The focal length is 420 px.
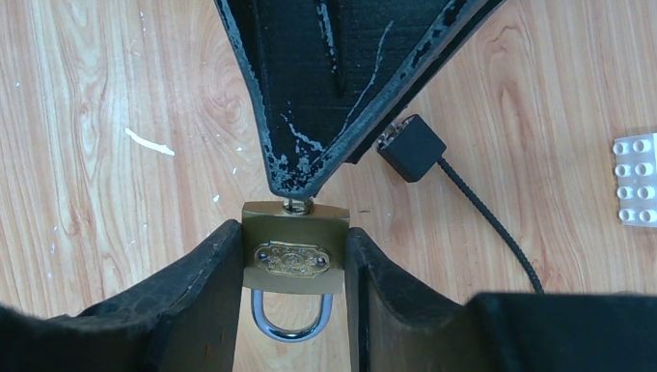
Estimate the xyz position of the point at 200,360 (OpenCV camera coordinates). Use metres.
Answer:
(-0.026, 0.036, 0.084)

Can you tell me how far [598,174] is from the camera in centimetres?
31.1

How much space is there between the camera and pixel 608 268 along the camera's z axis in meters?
0.311

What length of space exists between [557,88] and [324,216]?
25.2 cm

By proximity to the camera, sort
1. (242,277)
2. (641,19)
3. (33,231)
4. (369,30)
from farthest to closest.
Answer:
(641,19), (33,231), (242,277), (369,30)

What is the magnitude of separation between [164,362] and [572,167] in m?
0.320

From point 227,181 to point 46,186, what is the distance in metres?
0.110

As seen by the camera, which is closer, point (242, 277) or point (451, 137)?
point (242, 277)

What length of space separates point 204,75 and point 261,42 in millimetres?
185

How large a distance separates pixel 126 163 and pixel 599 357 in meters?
0.268

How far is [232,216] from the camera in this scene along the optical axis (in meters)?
0.265

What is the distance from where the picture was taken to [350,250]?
0.398ft

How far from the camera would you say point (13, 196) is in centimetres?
24.2

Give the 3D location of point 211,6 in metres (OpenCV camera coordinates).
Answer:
(-0.076, -0.117, 0.265)

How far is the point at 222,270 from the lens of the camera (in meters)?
0.104

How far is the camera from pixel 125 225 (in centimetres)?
25.4

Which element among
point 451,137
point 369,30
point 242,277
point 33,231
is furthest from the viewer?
point 451,137

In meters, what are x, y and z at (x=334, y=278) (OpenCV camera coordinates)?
(0.002, 0.032, 0.145)

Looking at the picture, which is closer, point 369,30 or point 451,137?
point 369,30

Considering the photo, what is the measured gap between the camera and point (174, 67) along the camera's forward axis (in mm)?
260

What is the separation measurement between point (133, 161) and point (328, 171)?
0.194 m

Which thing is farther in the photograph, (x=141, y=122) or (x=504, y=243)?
(x=504, y=243)

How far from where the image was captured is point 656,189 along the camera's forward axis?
283mm
